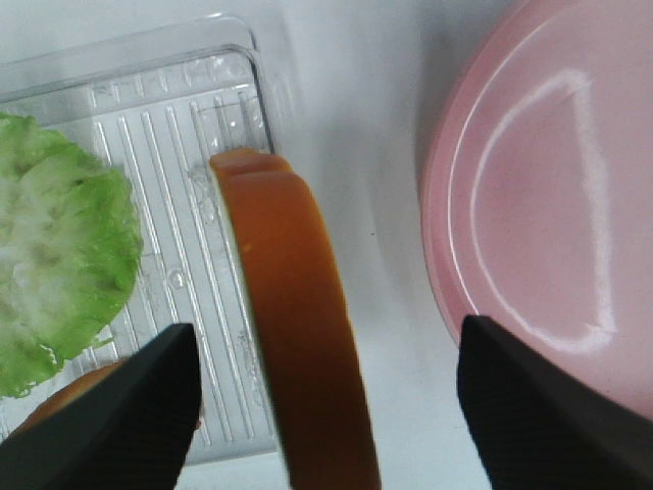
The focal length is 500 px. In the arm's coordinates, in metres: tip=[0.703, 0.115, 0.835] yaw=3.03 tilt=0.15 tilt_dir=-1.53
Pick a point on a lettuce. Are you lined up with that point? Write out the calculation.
Lettuce: pixel (68, 224)
Spot straight below the gripper: (324, 355)
Gap right in the picture ~ -0.110 m
Gap up in the picture ~ 0.008 m
Picture right, in the arm's axes = (cos(yaw), sin(yaw)) = (cos(3.03), sin(3.03)) = (-0.994, 0.111)
Picture up, in the arm's axes = (-sin(yaw), cos(yaw)) = (-0.111, -0.994)
Move = gap right * picture right + gap up * picture up = -0.110 * (-0.994, 0.111) + 0.008 * (-0.111, -0.994) = (0.108, -0.020) m
Goal = tip + move = (0.703, 0.115) + (0.108, -0.020) = (0.811, 0.095) m
Length of the move = sqrt(0.108**2 + (-0.020)**2) = 0.110 m
Lined up (within 0.02 m)? 0.110 >= 0.02, so no
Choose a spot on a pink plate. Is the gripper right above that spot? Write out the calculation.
Pink plate: pixel (538, 189)
Spot straight below the gripper: (324, 355)
Gap right in the picture ~ 0.091 m
Gap up in the picture ~ 0.026 m
Picture right, in the arm's axes = (cos(yaw), sin(yaw)) = (cos(3.03), sin(3.03)) = (-0.994, 0.111)
Picture up, in the arm's axes = (-sin(yaw), cos(yaw)) = (-0.111, -0.994)
Move = gap right * picture right + gap up * picture up = 0.091 * (-0.994, 0.111) + 0.026 * (-0.111, -0.994) = (-0.093, -0.016) m
Goal = tip + move = (0.703, 0.115) + (-0.093, -0.016) = (0.610, 0.099) m
Length of the move = sqrt((-0.093)**2 + (-0.016)**2) = 0.094 m
Lined up (within 0.02 m)? 0.094 >= 0.02, so no
